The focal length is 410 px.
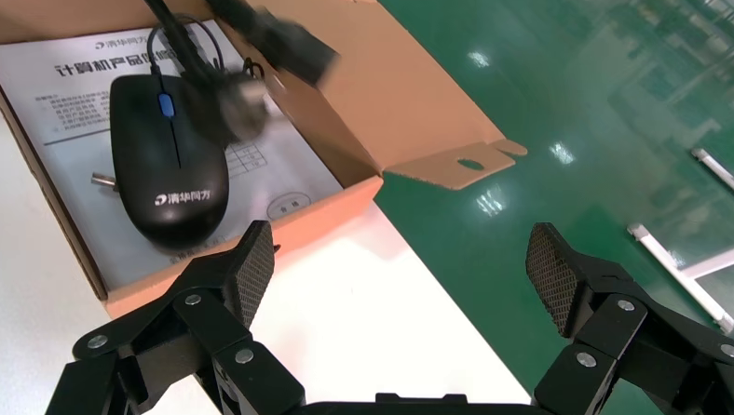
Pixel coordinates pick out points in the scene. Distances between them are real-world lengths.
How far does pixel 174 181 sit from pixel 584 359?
205mm

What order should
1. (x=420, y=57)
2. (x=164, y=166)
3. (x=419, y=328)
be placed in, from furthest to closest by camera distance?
(x=420, y=57)
(x=419, y=328)
(x=164, y=166)

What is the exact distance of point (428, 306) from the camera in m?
0.310

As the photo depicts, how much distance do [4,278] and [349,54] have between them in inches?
11.19

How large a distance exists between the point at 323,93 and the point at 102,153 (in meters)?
0.151

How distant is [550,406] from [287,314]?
218 millimetres

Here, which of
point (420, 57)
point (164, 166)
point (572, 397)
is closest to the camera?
point (572, 397)

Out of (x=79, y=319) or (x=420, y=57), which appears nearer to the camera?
(x=79, y=319)

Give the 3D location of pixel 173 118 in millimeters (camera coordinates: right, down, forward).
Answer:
(-105, -49, 224)

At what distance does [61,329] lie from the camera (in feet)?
0.718

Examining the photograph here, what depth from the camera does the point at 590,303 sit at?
10.8 cm

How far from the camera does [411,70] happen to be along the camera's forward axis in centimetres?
41.4

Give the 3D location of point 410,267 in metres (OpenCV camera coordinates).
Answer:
(0.035, 0.048, 0.322)

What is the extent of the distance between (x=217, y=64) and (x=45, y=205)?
0.164 m

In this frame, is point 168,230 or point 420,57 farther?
point 420,57

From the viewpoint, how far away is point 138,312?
0.322 ft

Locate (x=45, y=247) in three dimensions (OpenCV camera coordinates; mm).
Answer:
(-184, 23, 236)

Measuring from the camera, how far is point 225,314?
0.309 feet

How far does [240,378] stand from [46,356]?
200 mm

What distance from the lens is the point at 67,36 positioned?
30.3cm

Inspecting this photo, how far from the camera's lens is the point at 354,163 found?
0.296 meters

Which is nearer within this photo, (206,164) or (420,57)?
(206,164)

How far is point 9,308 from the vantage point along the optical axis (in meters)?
0.215
